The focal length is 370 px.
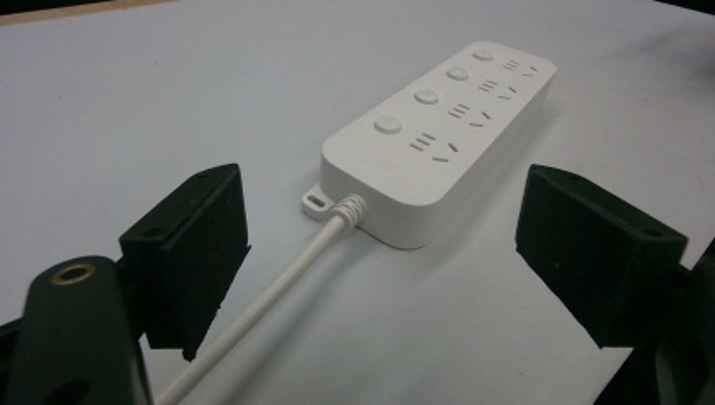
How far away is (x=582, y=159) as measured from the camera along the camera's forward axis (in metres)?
0.238

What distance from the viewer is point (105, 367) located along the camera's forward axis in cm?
4.8

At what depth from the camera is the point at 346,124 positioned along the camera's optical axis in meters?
0.255

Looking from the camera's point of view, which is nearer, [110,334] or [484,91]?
[110,334]

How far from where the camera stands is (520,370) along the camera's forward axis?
0.138 meters

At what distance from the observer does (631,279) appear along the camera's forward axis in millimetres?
71

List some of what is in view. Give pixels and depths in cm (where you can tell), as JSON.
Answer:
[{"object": "cord", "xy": [279, 286]}, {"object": "power strip", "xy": [437, 134], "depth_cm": 19.7}]

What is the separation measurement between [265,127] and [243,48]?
0.136 meters

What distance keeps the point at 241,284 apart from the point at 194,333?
0.277 ft

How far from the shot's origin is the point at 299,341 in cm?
14.1

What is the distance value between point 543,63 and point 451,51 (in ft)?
0.352

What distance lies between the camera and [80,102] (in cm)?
25.9

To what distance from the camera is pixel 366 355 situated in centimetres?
13.9

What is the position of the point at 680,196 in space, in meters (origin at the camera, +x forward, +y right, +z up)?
(0.215, 0.193, 0.003)

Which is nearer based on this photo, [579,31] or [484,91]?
[484,91]

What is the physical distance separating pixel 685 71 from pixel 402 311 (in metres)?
0.392

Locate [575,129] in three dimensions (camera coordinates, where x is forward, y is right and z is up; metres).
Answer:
(0.264, 0.160, 0.053)
